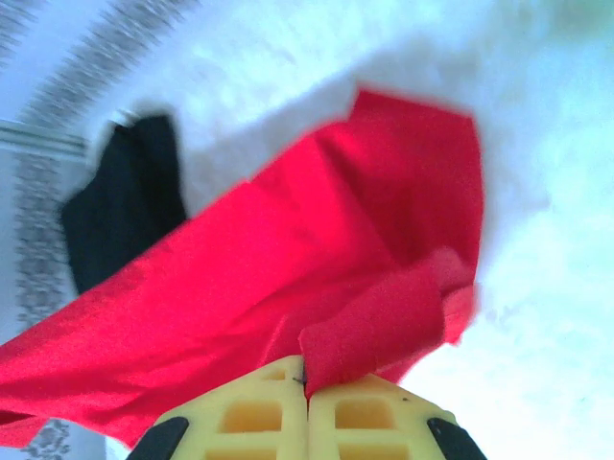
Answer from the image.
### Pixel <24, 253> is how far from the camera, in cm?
Roughly 67.4 cm.

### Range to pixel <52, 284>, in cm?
It's roughly 69.8 cm from the lens.

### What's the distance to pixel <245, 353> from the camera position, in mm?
Close to 249 mm.

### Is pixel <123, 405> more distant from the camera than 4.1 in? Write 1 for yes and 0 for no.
1

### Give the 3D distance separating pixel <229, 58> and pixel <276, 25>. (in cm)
Somewhere around 8.3 cm.

